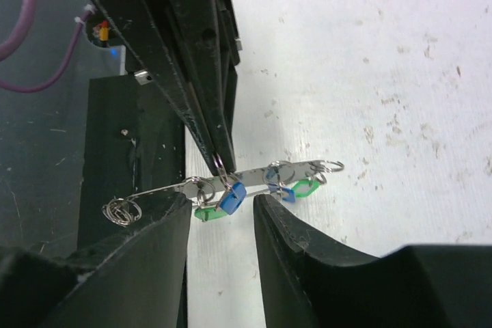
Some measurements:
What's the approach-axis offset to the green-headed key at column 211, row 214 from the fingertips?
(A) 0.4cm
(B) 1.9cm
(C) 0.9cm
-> (B) 1.9cm
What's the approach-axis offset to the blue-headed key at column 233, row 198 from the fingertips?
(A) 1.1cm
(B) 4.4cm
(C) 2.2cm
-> (C) 2.2cm
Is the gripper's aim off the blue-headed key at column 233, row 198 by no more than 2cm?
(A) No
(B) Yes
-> (A) No
